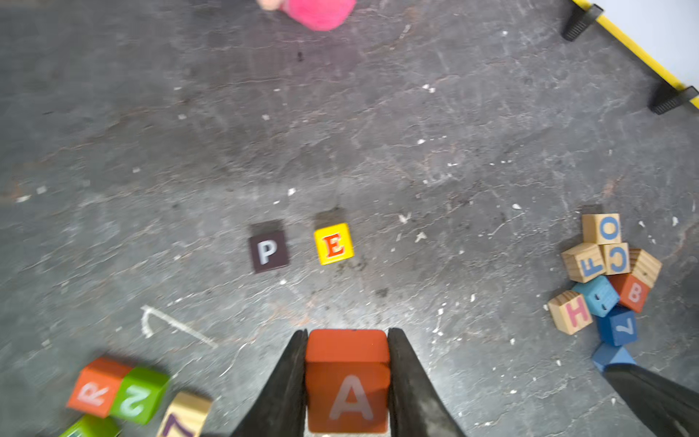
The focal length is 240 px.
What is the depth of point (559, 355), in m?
0.261
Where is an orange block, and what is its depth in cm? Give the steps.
Pixel: (348, 360)
Opposite edges: (305, 381), (389, 381)
Apparent size = 389 - 305 = 84 px
Physical size: about 2.7 cm
Depth = focal length * physical size / apparent size = 240 * 2.7 / 84 = 7.7 cm
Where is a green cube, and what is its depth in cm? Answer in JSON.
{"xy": [144, 384], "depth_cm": 19.3}
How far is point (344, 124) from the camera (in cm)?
23.8
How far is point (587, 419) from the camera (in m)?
0.263
